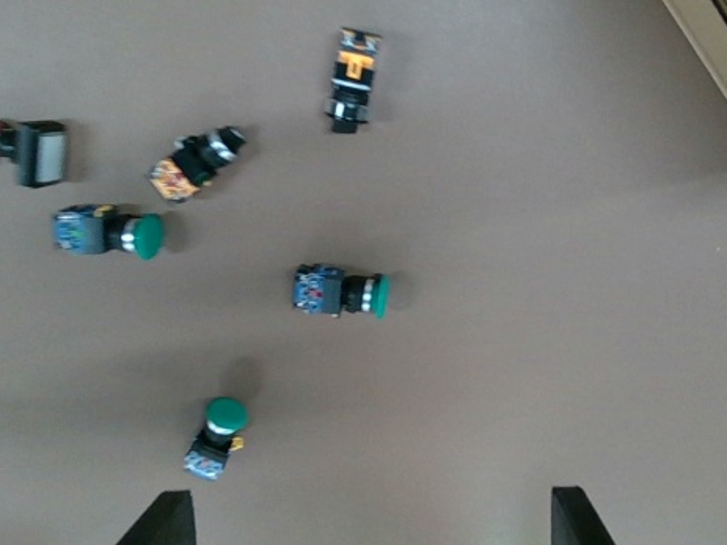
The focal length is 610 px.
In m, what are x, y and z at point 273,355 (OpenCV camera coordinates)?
(-0.082, 0.077, 0.570)

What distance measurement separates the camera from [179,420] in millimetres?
603

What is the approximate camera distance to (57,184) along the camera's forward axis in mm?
528

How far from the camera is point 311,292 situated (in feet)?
1.69

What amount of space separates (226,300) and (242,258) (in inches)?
1.73

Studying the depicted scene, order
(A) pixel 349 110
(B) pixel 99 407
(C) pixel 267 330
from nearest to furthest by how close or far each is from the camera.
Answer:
(A) pixel 349 110 < (C) pixel 267 330 < (B) pixel 99 407

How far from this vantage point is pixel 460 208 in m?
0.51

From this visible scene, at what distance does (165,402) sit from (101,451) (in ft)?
0.30

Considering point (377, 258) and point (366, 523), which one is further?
point (366, 523)

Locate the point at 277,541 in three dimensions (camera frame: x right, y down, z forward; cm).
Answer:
(-9.1, 28.5, 64.9)

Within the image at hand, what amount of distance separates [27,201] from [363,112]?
299 millimetres

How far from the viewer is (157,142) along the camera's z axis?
20.05 inches

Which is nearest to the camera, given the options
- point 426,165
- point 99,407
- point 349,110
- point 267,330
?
point 349,110

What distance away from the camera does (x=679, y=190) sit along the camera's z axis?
0.49 meters

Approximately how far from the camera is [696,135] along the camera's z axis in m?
0.47

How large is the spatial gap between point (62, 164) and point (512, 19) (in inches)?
14.86

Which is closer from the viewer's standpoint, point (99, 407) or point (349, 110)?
point (349, 110)

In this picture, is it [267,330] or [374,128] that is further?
[267,330]

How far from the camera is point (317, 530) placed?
64.0 centimetres

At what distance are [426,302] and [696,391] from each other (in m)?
0.27

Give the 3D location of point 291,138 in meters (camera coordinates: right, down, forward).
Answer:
(-0.058, -0.108, 0.500)

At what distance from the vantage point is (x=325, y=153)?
50.1 cm

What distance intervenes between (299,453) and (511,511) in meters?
0.23
